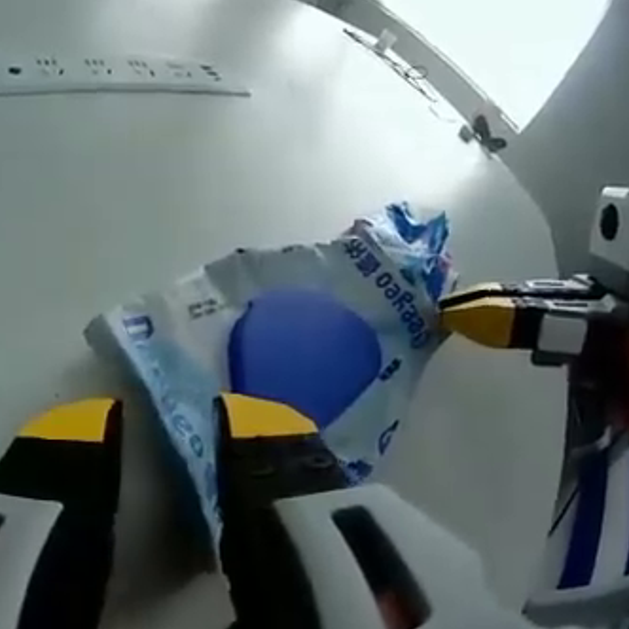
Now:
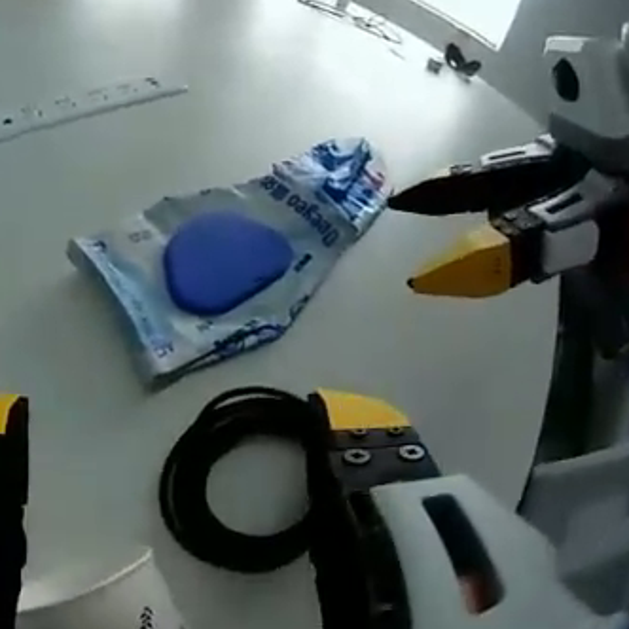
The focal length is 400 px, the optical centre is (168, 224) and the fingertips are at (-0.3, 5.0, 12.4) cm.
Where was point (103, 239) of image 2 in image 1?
[149, 312]
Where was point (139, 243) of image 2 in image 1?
[199, 320]
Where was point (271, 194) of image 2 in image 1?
[358, 265]
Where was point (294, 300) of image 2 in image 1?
[384, 426]
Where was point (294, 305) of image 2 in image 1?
[384, 435]
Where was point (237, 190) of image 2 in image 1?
[321, 252]
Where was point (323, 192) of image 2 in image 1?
[419, 277]
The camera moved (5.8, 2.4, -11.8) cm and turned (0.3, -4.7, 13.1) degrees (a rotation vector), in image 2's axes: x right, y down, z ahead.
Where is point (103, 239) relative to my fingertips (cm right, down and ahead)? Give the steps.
In image 1: (149, 312)
Lens distortion: small
Without the rotation = (149, 312) rotated by (-0.3, 4.7, -13.1) degrees = (202, 313)
Shift in x = 202 - 103 = 99 px
Pixels from centre = 202 - 168 = 34 px
Depth = (focal length × move right - pixels from centre × move ahead) / shift = (400 × 5.8 - 34 × (-11.8)) / 99 = (2320 - (-401.2)) / 99 = 2721.2 / 99 = 27.5 cm
Right of the camera = (x - centre x) × depth / focal length = (103 - 168) × 27.5 / 400 = -4.5 cm
Down from the camera = (y - centre y) × depth / focal length = (239 - 224) × 27.5 / 400 = 1.0 cm
From the fingertips = (right, down, depth) - fingertips = (-4.5, 1.0, 27.5) - (-0.3, 5.0, 12.4) = (-4.2, -4.0, 15.1) cm
Between the fingers? no
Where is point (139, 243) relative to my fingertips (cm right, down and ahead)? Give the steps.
In image 1: (199, 320)
Lens distortion: small
Without the rotation = (199, 320) rotated by (-0.3, 4.7, -13.1) degrees = (254, 310)
Shift in x = 254 - 139 = 115 px
Pixels from centre = 254 - 168 = 86 px
Depth = (focal length × move right - pixels from centre × move ahead) / shift = (400 × 5.8 - 86 × (-11.8)) / 115 = (2320 - (-1014.8)) / 115 = 3334.8 / 115 = 29.0 cm
Right of the camera = (x - centre x) × depth / focal length = (139 - 168) × 29.0 / 400 = -2.1 cm
Down from the camera = (y - centre y) × depth / focal length = (243 - 224) × 29.0 / 400 = 1.4 cm
From the fingertips = (right, down, depth) - fingertips = (-2.1, 1.4, 29.0) - (-0.3, 5.0, 12.4) = (-1.8, -3.6, 16.6) cm
Between the fingers? no
